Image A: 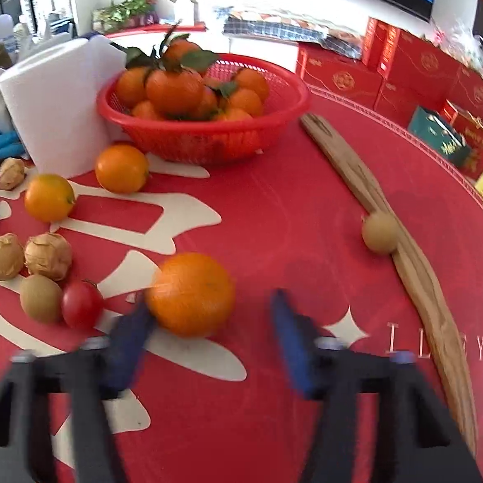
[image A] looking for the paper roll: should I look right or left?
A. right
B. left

B

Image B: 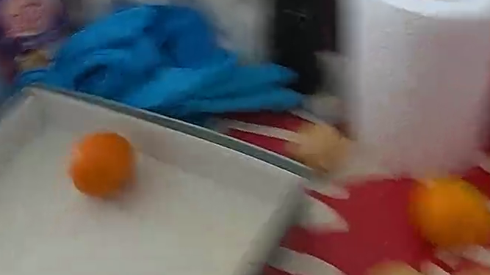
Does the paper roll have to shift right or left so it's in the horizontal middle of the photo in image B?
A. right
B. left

B

